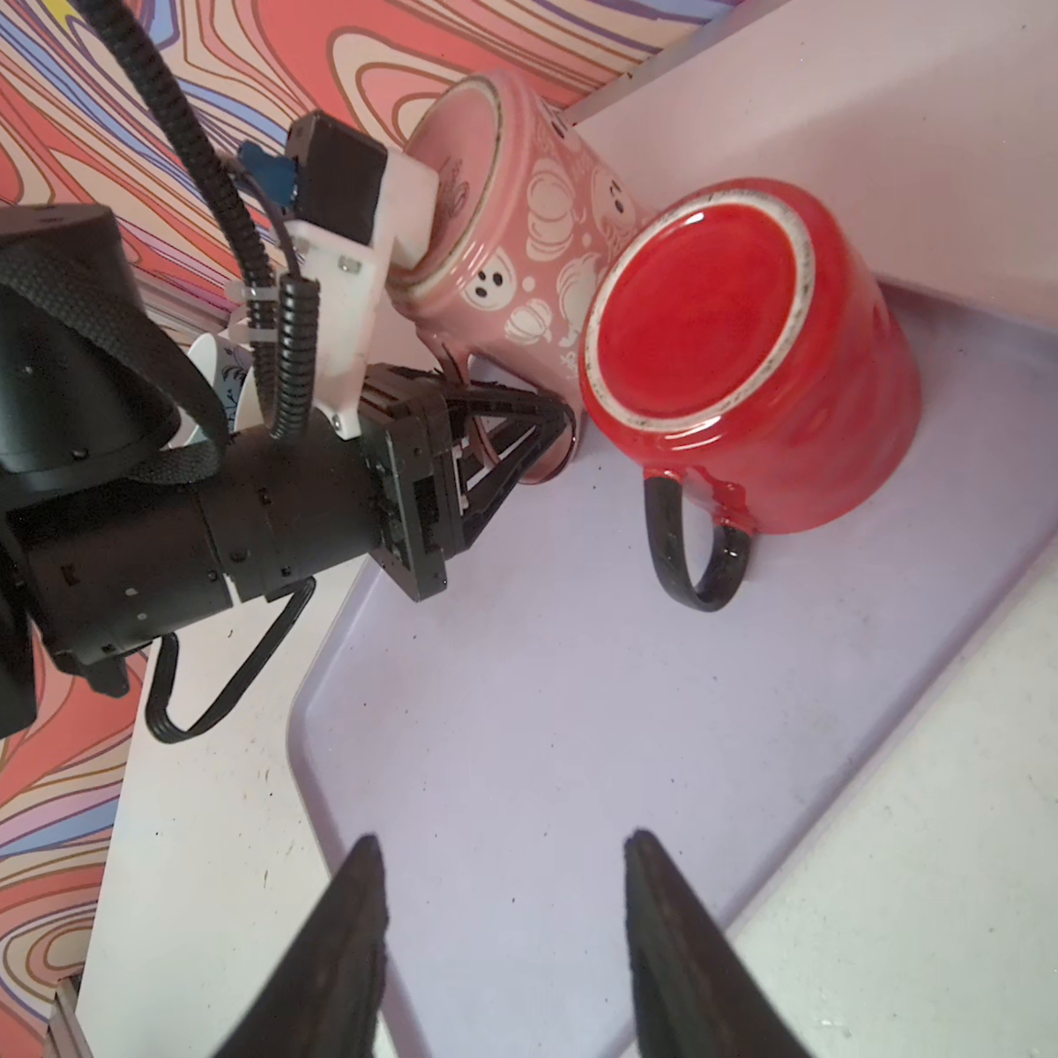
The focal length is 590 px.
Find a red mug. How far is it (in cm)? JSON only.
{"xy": [748, 365], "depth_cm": 15.7}
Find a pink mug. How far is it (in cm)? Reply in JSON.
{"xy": [536, 214], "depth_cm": 20.5}
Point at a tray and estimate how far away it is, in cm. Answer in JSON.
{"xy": [536, 714], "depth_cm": 28.4}
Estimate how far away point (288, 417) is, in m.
0.18
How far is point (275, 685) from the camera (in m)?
0.46
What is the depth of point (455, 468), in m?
0.22
